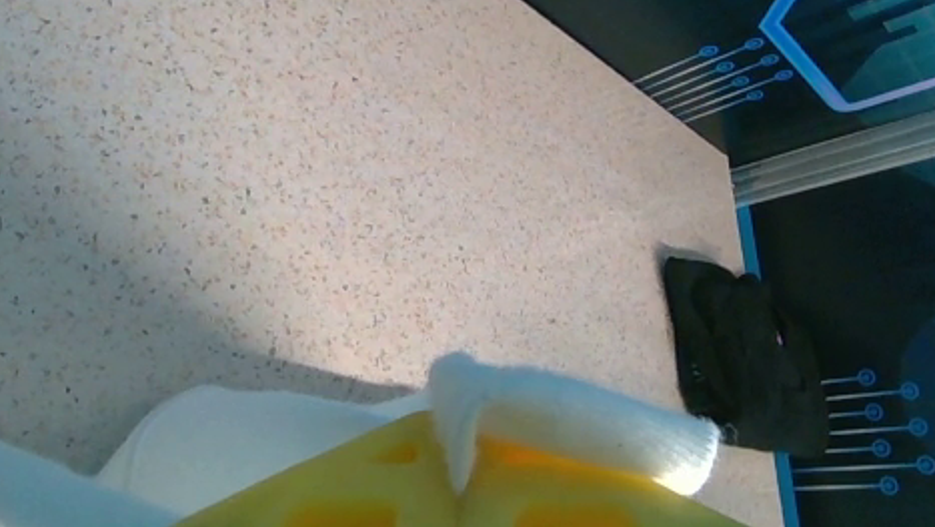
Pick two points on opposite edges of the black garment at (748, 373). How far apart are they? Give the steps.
True span ≈ 16.1 cm
Edges: (733, 275), (761, 450)
Span in pixels = √((761 − 733)² + (450 − 275)²) = 177 px
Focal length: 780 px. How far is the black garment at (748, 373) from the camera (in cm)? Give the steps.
Distance = focal length × true span ÷ span in pixels = 780 × 16.1 ÷ 177 = 70.9 cm
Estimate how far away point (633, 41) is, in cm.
75.1
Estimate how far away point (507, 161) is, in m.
0.60
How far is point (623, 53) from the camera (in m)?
0.77
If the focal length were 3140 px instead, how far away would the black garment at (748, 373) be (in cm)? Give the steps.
Distance = focal length × true span ÷ span in pixels = 3140 × 16.1 ÷ 177 = 285.6 cm
